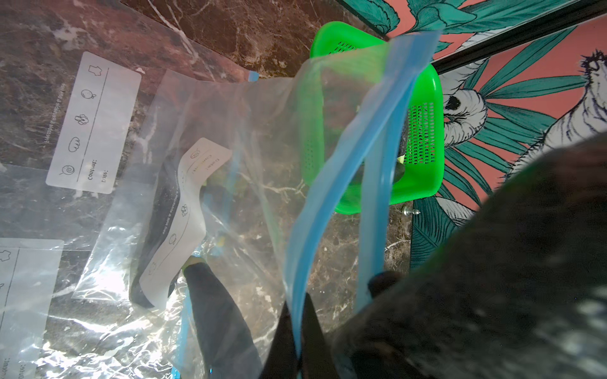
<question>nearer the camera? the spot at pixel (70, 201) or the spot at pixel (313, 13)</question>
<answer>The spot at pixel (70, 201).</answer>
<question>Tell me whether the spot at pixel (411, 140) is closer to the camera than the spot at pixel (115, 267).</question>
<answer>No.</answer>
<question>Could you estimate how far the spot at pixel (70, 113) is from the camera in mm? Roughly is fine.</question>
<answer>Approx. 225 mm.</answer>
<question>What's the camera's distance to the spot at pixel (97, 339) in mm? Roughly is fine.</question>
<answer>Approx. 238 mm.</answer>
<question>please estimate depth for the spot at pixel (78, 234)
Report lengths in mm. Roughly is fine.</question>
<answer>Approx. 229 mm.</answer>
